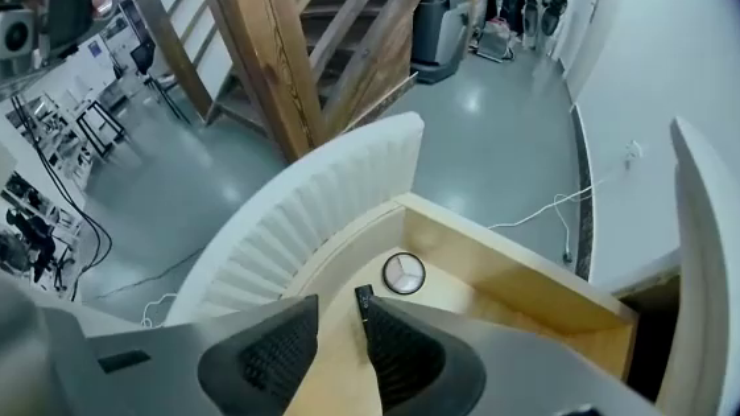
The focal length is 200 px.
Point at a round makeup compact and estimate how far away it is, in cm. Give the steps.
Position in the image: (401, 274)
Opposite edges: (381, 274), (425, 274)
Span in pixels = 425 - 381 = 44 px
True span: about 5.1 cm
Distance from the camera = focal length * true span / span in pixels = 200 * 5.1 / 44 = 23.2 cm
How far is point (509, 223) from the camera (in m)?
0.75
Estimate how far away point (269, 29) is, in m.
0.36
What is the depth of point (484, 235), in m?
0.14
